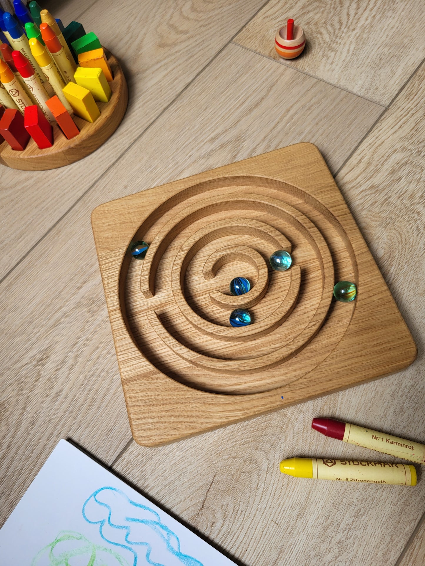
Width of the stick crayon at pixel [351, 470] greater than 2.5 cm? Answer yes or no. no
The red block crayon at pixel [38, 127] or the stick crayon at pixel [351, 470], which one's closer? The stick crayon is the nearer one.
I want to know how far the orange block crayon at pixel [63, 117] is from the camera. Somewhere near 53.0 cm.
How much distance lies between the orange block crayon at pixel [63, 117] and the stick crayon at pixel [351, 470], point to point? It comes to 34.6 cm.
